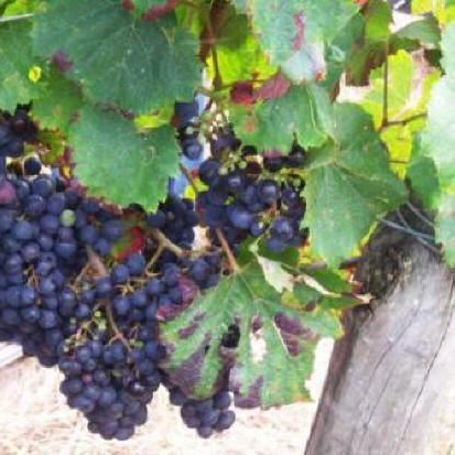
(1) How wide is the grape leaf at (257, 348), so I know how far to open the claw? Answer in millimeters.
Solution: Approximately 128 millimeters.
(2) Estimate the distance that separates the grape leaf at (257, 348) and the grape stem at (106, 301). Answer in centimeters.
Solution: Best guess: 11.6 centimeters.
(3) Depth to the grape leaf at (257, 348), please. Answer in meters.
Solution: It's about 1.032 meters away.
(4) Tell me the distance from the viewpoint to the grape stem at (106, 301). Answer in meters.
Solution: The grape stem at (106, 301) sits about 1.038 meters away.
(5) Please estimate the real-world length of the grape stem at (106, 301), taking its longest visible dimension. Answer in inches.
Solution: Probably 3.1 inches.
